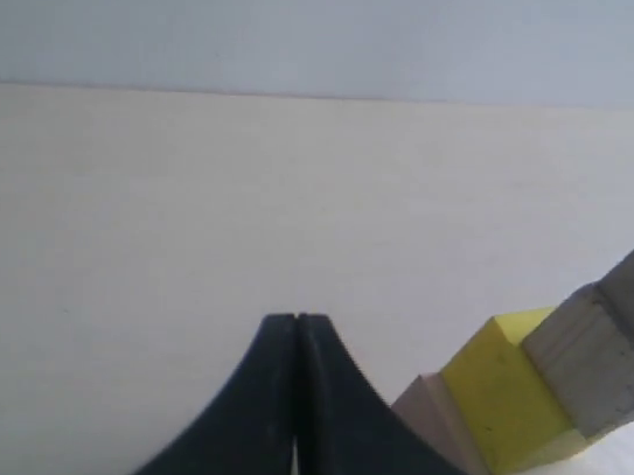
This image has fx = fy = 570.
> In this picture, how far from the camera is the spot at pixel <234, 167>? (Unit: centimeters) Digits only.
51
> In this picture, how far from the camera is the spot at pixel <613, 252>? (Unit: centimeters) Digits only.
62
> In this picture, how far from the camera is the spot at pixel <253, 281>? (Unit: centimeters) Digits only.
44
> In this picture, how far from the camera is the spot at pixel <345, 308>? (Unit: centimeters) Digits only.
45
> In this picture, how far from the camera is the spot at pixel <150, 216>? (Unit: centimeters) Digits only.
44
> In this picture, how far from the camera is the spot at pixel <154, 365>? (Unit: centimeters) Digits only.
37
